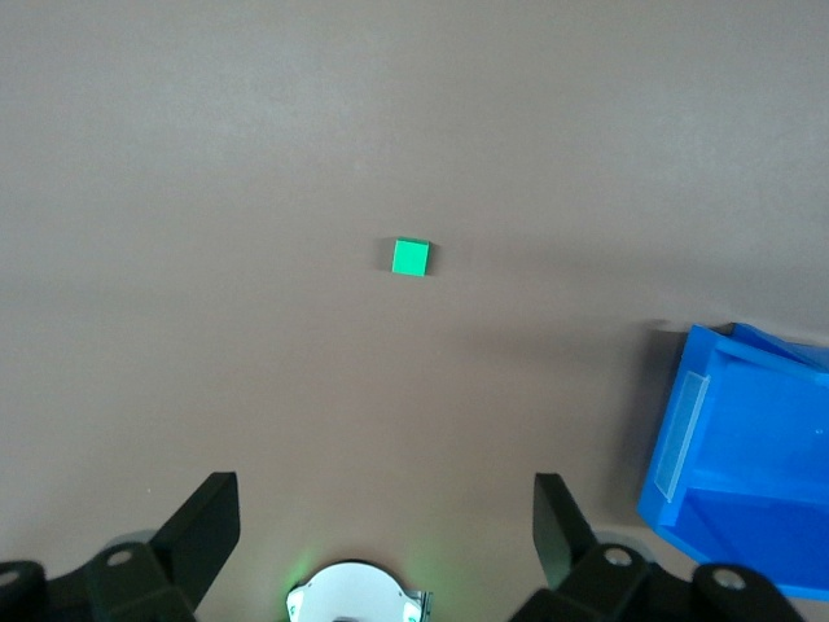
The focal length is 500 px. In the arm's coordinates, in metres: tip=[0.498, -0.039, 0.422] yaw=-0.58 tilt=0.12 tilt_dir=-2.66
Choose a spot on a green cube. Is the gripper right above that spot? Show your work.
Green cube: at (411, 258)
Spot straight below the gripper: (430, 301)
Gap right in the picture ~ -0.020 m
Gap up in the picture ~ 0.050 m
Picture right, in the arm's axes = (cos(yaw), sin(yaw)) = (cos(-0.58), sin(-0.58)) = (0.836, -0.548)
Picture up, in the arm's axes = (-sin(yaw), cos(yaw)) = (0.548, 0.836)
Move = gap right * picture right + gap up * picture up = -0.020 * (0.836, -0.548) + 0.050 * (0.548, 0.836) = (0.011, 0.053) m
Target = tip + move = (0.498, -0.039) + (0.011, 0.053) = (0.509, 0.014) m
Length of the move = sqrt(0.011**2 + 0.053**2) = 0.054 m
Lined up (within 0.02 m)? 0.054 >= 0.02, so no
